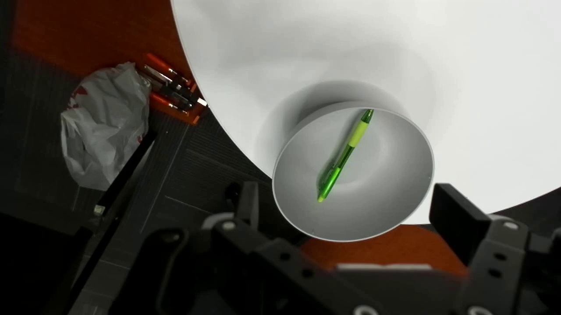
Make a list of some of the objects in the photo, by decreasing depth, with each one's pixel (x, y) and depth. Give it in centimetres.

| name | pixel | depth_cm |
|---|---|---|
| white plastic bag | [104, 120] | 89.2 |
| gray bowl | [389, 173] | 37.6 |
| green pen | [330, 177] | 37.4 |

